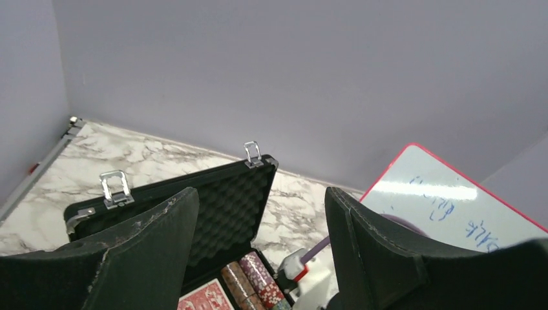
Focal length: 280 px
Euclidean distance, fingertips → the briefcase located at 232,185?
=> Approx. 12.0in
